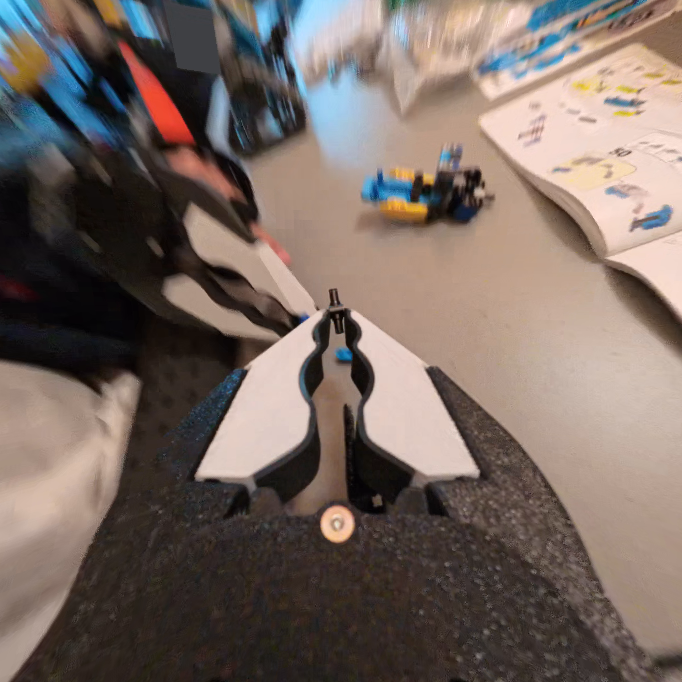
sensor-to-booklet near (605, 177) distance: 0.181m
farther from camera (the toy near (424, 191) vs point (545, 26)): Point (545, 26)
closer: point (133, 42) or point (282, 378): Point (282, 378)
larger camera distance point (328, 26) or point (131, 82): Point (131, 82)
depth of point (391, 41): 0.319m
